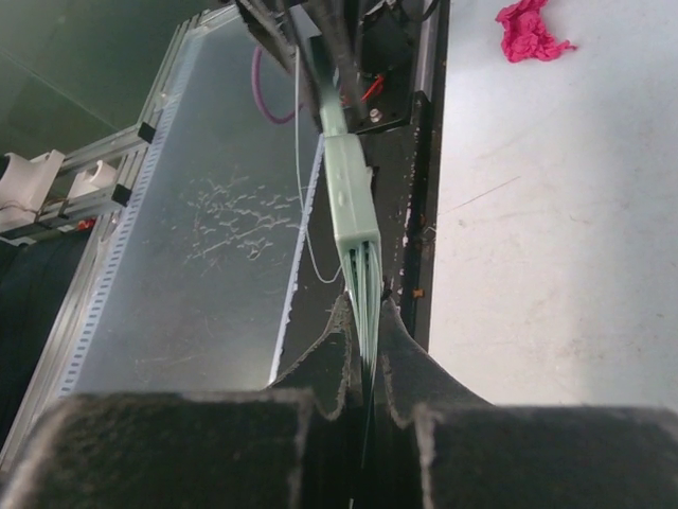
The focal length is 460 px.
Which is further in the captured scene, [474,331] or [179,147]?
[179,147]

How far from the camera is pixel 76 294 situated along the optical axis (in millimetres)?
716

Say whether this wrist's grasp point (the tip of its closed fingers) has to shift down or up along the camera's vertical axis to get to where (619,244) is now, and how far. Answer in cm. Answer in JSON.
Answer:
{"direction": "up", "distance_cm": 2.4}

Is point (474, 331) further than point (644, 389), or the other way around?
point (474, 331)

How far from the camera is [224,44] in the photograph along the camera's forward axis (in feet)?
2.617

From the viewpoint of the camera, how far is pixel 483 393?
0.317 m

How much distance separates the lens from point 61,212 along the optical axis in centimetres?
84.4

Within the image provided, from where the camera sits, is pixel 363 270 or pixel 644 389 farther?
pixel 644 389

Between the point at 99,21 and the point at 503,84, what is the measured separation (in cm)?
148.0

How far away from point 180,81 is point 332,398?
88.1 cm

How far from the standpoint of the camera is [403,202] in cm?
42.9

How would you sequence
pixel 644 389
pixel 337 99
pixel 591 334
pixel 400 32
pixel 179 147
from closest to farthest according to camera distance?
1. pixel 337 99
2. pixel 644 389
3. pixel 591 334
4. pixel 400 32
5. pixel 179 147

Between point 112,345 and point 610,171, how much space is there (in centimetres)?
59.1

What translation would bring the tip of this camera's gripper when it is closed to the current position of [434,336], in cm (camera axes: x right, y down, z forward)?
(6.6, 4.8, 20.6)

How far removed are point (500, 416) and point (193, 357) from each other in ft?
1.670

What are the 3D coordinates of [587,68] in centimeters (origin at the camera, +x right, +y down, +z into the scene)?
(21.4, -16.0, 37.6)

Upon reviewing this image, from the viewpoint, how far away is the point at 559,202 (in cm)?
34.1

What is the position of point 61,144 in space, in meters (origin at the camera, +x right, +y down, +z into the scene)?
(-1.015, -0.403, 1.747)

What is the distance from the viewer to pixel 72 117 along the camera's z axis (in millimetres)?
1674

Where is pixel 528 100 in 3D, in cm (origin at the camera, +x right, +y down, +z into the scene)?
(17.0, -13.8, 39.7)

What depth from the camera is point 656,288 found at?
279mm

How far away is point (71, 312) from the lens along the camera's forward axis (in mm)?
703

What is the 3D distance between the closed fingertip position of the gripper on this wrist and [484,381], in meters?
0.209

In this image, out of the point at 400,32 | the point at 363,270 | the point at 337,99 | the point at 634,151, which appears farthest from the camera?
the point at 400,32

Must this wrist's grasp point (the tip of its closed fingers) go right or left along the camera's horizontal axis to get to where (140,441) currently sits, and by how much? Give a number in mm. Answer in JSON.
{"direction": "left", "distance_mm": 24}

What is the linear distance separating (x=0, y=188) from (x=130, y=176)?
0.296 metres

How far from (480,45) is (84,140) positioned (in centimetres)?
169.8
